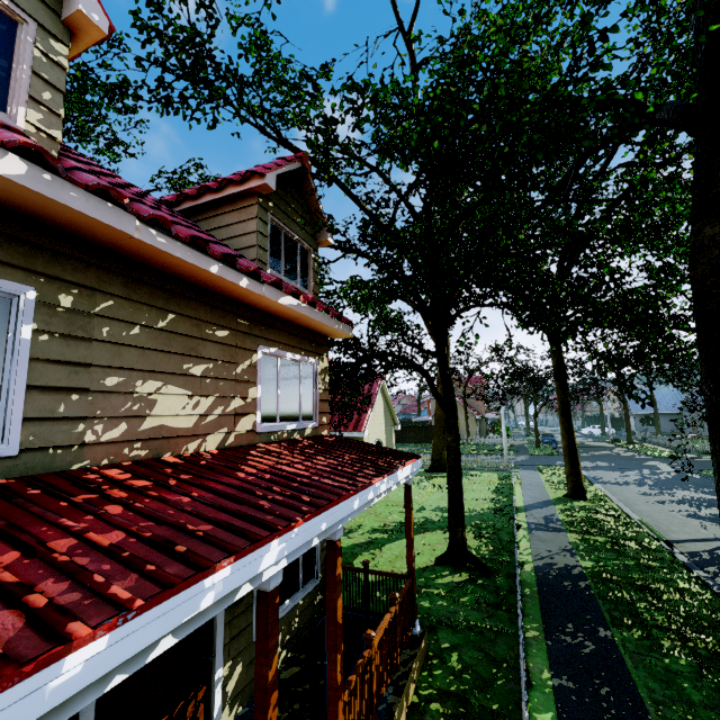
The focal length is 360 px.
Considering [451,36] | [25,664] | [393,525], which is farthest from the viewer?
[451,36]

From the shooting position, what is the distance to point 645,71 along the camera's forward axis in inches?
184

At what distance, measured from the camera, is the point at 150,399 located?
4.02 meters

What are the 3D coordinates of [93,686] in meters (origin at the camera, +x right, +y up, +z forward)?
(-1.14, -1.40, 1.54)

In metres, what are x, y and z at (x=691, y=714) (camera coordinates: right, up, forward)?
(4.85, -5.20, 5.27)

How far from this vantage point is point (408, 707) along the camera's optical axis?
17.6 feet

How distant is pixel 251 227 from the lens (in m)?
6.12

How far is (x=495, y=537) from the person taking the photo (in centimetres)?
1255

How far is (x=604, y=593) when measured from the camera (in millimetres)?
8727

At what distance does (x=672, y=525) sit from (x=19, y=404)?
19.3 meters

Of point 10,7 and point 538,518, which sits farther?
point 538,518

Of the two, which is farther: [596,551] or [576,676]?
[596,551]

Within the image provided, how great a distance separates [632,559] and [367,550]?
792 centimetres

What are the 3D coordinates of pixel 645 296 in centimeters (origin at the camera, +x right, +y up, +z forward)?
(1060, 236, 1338)

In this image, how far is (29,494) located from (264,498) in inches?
68.0

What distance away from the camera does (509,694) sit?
565 cm

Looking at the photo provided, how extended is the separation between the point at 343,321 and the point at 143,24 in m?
6.29

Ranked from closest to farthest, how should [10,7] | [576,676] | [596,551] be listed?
1. [10,7]
2. [576,676]
3. [596,551]

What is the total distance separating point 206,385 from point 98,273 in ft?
5.84

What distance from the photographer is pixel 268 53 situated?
21.3 metres

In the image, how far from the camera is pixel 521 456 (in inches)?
1375

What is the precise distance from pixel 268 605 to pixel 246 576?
0.70 meters

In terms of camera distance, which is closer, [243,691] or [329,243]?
[243,691]
